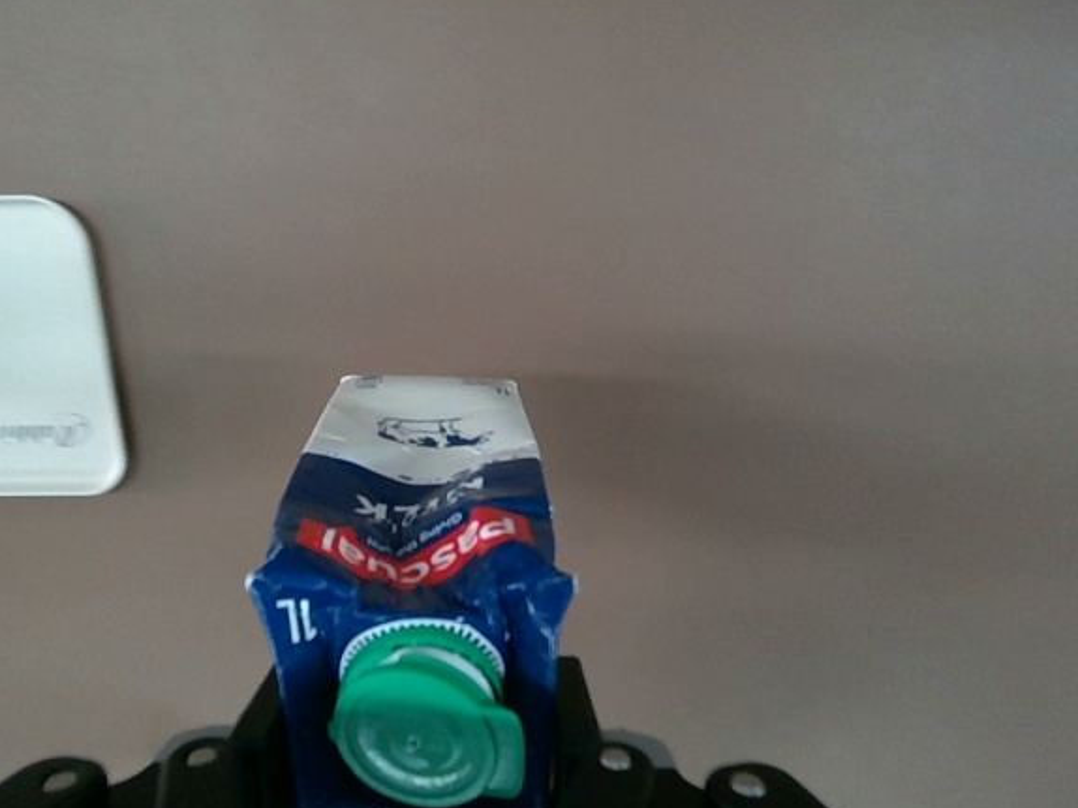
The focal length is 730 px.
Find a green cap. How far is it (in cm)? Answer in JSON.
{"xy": [421, 728], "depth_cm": 12.4}
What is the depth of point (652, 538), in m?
0.578
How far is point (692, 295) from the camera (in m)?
0.513
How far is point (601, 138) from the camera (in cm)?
47.9
